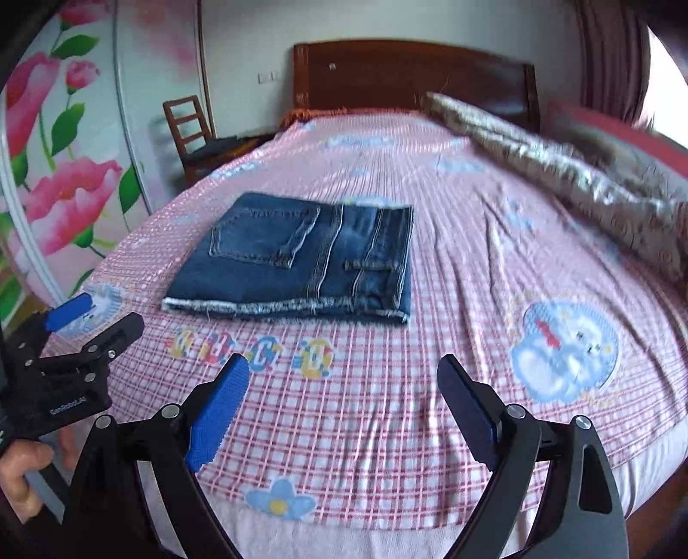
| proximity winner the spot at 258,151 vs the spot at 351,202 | spot at 351,202 |
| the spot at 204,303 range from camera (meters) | 0.243 |
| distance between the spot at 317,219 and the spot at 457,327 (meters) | 0.216 |
